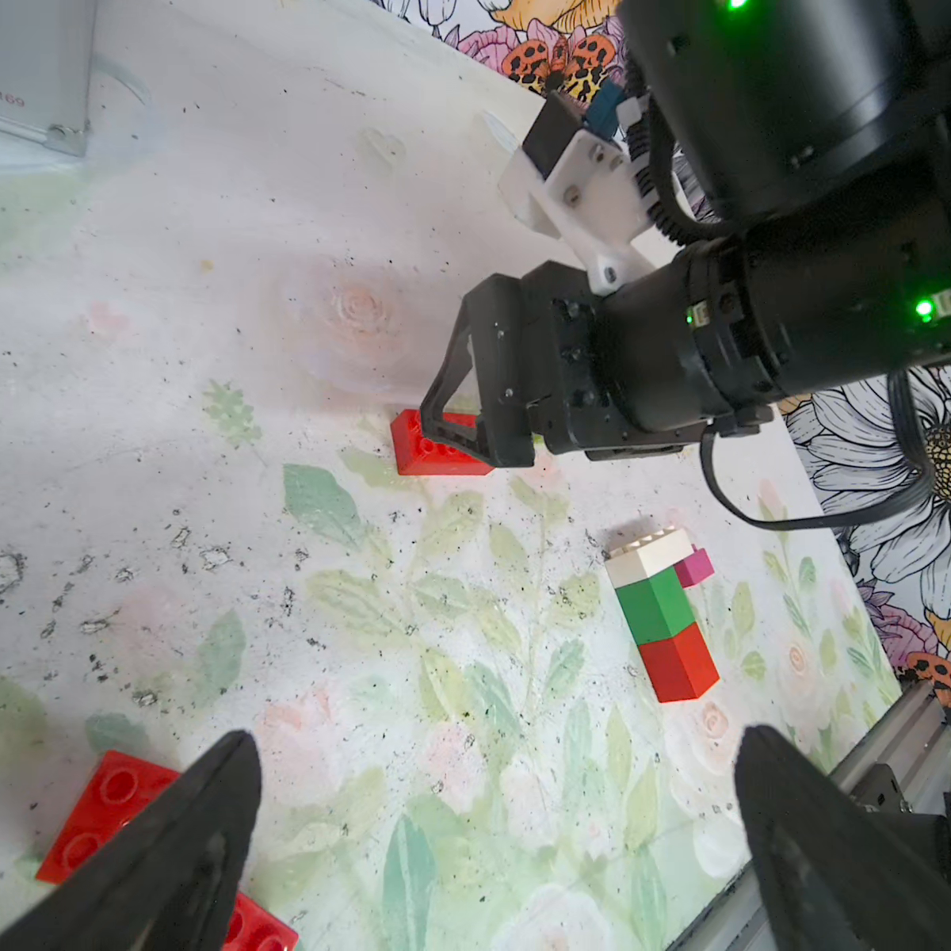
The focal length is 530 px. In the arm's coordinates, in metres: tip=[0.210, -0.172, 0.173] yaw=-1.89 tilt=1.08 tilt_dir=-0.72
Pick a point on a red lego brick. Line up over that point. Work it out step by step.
Red lego brick: at (677, 662)
Going straight down, the gripper lands at: (263, 761)
Offset right in the image ≈ 0.245 m
Offset up in the image ≈ 0.053 m
Image right, in the arm's axes = (cos(yaw), sin(yaw)) = (cos(-1.89), sin(-1.89)) = (-0.314, -0.949)
Image up, in the arm's axes = (-sin(yaw), cos(yaw)) = (0.949, -0.314)
Move = offset right · image right + offset up · image up = 0.245 · (-0.314, -0.949) + 0.053 · (0.949, -0.314) = (-0.027, -0.249) m
Target = tip + move = (0.210, -0.172) + (-0.027, -0.249) = (0.183, -0.421) m
Length of the move = √((-0.027)² + (-0.249)²) = 0.250 m
Lined up to begin with (within 0.02 m)? 0.250 ≥ 0.02, so no
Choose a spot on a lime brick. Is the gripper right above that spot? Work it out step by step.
Lime brick: at (657, 609)
Going straight down, the gripper lands at: (263, 761)
Offset right in the image ≈ 0.230 m
Offset up in the image ≈ 0.084 m
Image right, in the arm's axes = (cos(yaw), sin(yaw)) = (cos(-1.89), sin(-1.89)) = (-0.314, -0.949)
Image up, in the arm's axes = (-sin(yaw), cos(yaw)) = (0.949, -0.314)
Move = offset right · image right + offset up · image up = 0.230 · (-0.314, -0.949) + 0.084 · (0.949, -0.314) = (0.007, -0.245) m
Target = tip + move = (0.210, -0.172) + (0.007, -0.245) = (0.217, -0.417) m
Length of the move = √(0.007² + (-0.245)²) = 0.245 m
Lined up (within 0.02 m)? 0.245 ≥ 0.02, so no
